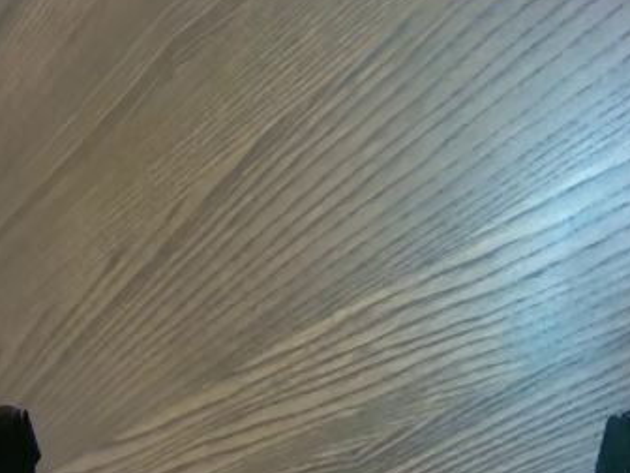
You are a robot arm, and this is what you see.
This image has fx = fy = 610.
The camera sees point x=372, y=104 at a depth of 0.342m.
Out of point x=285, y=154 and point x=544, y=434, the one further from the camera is point x=285, y=154.
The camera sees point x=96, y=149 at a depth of 0.469m.
